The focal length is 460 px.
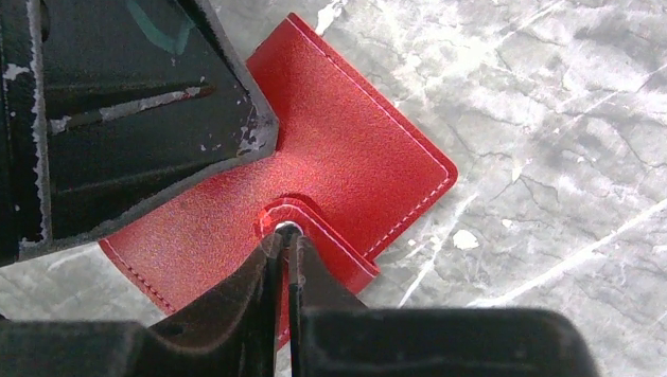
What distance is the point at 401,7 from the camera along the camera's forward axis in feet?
0.509

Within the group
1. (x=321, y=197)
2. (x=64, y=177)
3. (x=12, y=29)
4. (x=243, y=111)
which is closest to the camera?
(x=12, y=29)

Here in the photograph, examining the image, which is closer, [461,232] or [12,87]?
[12,87]

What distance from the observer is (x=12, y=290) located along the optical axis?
0.587 feet

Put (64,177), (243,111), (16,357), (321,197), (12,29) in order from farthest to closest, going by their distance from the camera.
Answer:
(321,197) > (243,111) > (64,177) > (12,29) > (16,357)

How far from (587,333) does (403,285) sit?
6.8 centimetres

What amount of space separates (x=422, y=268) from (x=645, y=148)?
8.4 centimetres

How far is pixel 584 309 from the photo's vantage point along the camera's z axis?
0.168 meters

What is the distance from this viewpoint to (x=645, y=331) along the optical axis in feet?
0.553

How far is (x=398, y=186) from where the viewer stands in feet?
0.491

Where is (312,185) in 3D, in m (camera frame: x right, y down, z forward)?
(-0.007, -0.001, 0.152)

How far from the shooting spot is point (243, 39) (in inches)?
6.26

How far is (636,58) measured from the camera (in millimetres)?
154

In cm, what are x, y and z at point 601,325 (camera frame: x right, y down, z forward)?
(9.5, 4.9, 16.9)

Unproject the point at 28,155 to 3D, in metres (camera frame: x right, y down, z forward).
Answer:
(-0.048, -0.005, 0.069)

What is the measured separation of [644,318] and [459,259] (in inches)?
2.66

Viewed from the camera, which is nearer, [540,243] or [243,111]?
[243,111]

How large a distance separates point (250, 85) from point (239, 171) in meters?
0.040

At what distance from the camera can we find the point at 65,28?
0.078 metres

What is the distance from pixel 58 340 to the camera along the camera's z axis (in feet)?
0.104

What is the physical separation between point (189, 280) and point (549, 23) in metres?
0.148

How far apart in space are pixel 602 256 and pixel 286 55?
0.129m

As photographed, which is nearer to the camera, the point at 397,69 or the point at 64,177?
the point at 64,177
